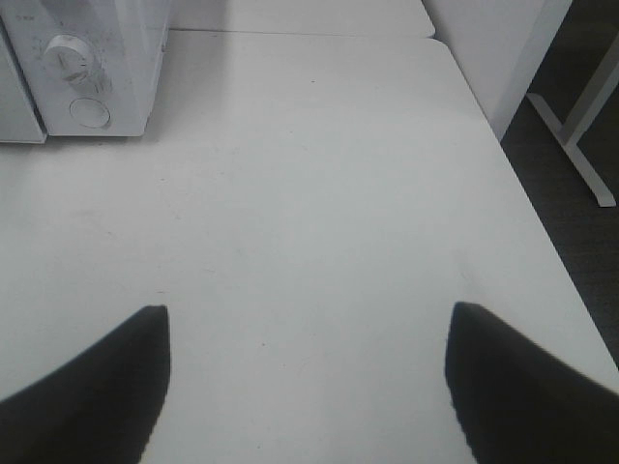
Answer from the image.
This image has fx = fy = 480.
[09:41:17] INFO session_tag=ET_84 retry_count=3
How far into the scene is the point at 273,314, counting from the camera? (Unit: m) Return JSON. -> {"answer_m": 0.40}
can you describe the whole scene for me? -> a plain white surface fills most of the view, with nothing lying in the middle of it. a grey boxy thing with round parts on its front sits at the top left, and there's dark floor with a pale leg-like frame off to the right. two blurry dark shapes poke in from the bottom, probably the gripper's fingers.
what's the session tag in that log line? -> the session tag is ET_84.
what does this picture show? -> it shows a mostly bare white tabletop seen from above, with part of a grey box-like object at the back left.
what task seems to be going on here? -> it's not clear, since the gripper is just over an empty stretch of table.
